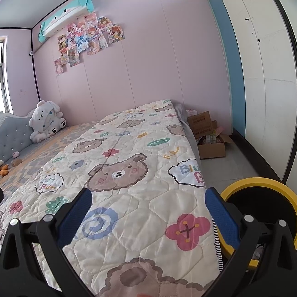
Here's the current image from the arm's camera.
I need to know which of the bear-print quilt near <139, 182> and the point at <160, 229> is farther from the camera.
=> bear-print quilt near <139, 182>
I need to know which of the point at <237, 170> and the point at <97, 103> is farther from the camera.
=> point at <97, 103>
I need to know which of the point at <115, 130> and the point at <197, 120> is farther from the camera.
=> point at <197, 120>
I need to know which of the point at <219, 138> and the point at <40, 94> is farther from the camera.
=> point at <40, 94>
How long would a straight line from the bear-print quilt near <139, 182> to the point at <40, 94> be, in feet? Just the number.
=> 9
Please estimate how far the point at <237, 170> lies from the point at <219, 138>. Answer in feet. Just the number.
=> 2
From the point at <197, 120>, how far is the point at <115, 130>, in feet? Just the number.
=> 3
